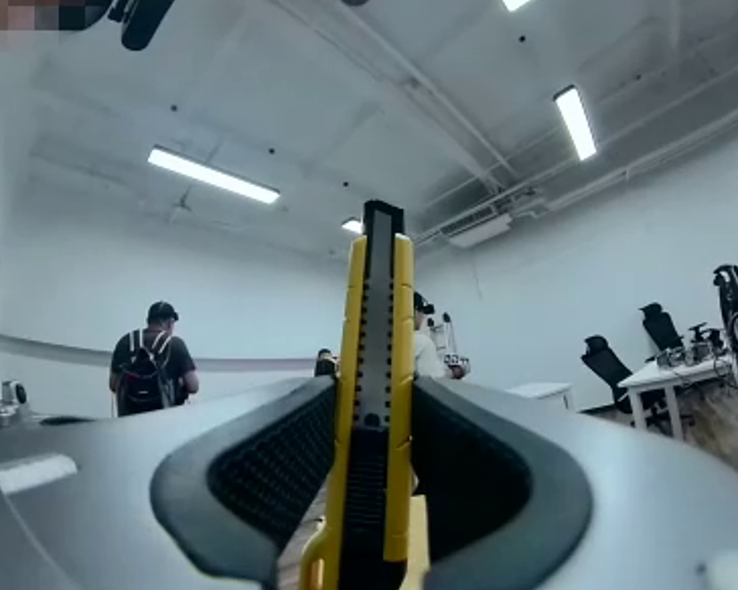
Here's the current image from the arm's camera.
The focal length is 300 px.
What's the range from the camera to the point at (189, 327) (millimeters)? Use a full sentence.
The point at (189, 327) is at a depth of 3110mm.
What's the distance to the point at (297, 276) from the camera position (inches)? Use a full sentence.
The range from the camera to the point at (297, 276) is 163.5in.
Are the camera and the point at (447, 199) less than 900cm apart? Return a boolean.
True
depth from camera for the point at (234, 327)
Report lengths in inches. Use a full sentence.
The range from the camera to the point at (234, 327) is 136.3in.
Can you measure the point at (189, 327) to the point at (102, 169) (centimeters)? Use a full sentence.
The distance separating the point at (189, 327) and the point at (102, 169) is roughly 187.2cm.
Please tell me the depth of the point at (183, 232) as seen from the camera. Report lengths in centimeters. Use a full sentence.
The range from the camera to the point at (183, 232) is 316.2cm.
